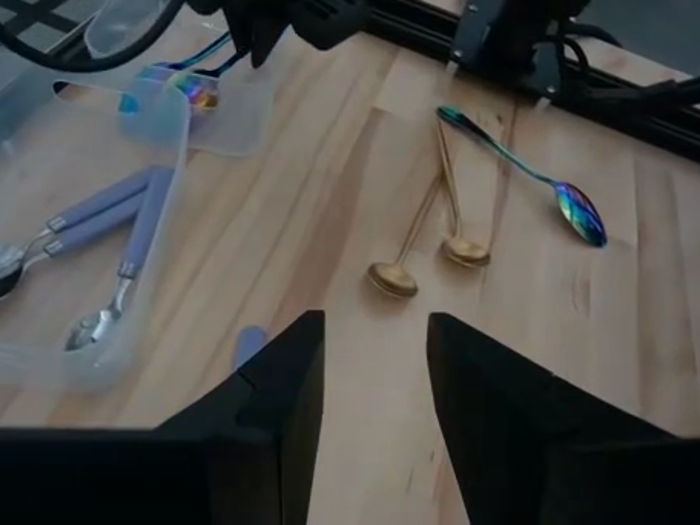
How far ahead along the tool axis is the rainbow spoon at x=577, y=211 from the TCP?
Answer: 33.7cm
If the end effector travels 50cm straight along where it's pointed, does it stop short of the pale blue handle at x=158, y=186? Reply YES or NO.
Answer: NO
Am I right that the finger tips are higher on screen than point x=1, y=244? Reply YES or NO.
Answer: NO
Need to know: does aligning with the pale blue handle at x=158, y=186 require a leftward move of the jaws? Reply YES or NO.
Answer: YES
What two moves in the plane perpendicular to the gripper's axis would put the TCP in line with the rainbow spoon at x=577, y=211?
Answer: right 20.6cm; down 6.1cm
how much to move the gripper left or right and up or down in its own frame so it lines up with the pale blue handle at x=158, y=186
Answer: left 14.4cm; down 2.4cm
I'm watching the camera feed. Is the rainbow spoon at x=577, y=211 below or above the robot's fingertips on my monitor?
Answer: above
